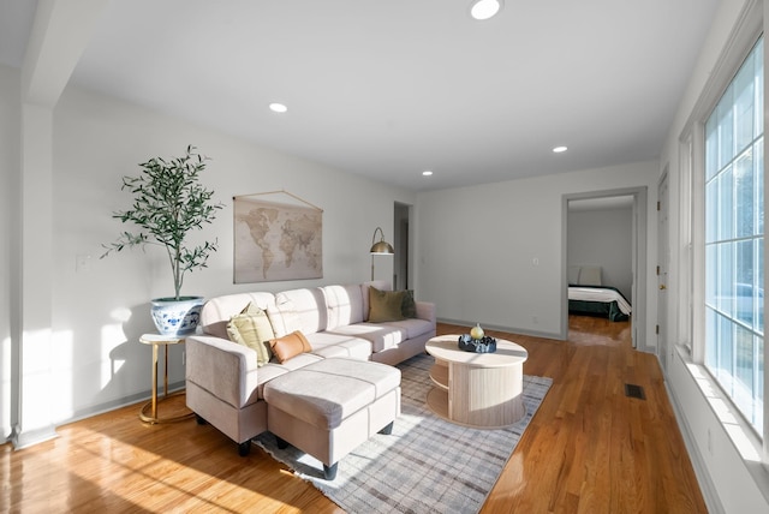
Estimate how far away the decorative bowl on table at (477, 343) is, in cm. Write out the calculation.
Endpoints: (458, 342), (496, 345)
Actual size: about 32.2 cm
Size in pixels = sqrt((496 - 458)^2 + (345 - 342)^2) = 38 px
Focal length: about 320 px
Depth = focal length * actual size / size in pixels = 320 * 32.2 / 38 = 271.2 cm
